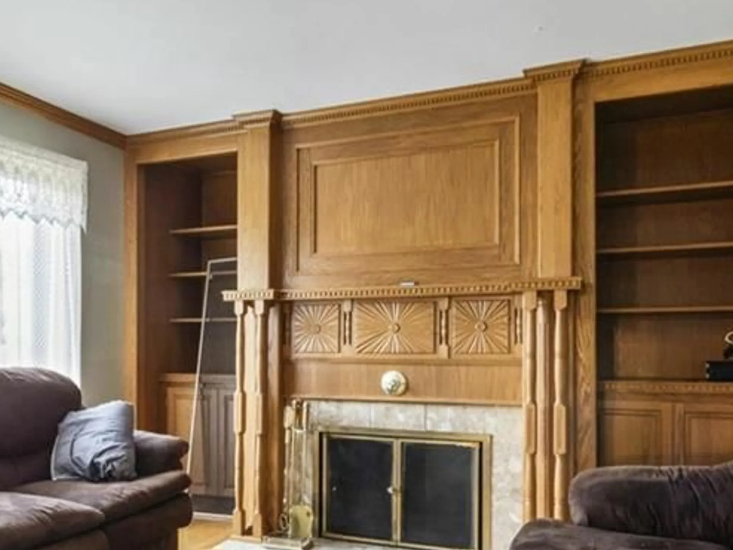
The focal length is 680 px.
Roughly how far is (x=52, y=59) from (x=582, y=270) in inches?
108

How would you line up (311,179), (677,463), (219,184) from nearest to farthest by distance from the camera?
(677,463) < (311,179) < (219,184)

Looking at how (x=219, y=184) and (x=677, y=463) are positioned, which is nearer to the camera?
(x=677, y=463)

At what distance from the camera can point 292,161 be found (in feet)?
13.6

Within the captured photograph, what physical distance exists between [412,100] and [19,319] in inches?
96.5

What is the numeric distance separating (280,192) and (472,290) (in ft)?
4.22

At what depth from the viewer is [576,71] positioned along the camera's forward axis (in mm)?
3548

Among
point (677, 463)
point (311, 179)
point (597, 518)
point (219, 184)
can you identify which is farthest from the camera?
point (219, 184)

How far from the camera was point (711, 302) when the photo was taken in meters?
3.74

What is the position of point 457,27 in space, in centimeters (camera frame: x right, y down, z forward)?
(37, -103, 310)

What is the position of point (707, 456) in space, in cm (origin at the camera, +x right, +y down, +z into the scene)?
(159, 87, 333)

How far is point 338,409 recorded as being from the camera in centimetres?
390

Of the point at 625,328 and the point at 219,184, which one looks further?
the point at 219,184

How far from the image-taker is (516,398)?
141 inches

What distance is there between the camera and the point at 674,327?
3.77 meters

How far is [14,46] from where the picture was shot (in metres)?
3.08

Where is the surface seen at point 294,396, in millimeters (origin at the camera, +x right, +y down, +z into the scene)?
(-438, 730, 3977)

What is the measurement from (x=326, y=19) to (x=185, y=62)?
0.79 m

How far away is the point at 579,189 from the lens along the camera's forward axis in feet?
11.6

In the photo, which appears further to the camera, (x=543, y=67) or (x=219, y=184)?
(x=219, y=184)

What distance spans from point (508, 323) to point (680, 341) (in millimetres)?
909

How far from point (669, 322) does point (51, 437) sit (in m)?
3.20

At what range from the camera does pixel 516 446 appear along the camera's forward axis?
357 centimetres
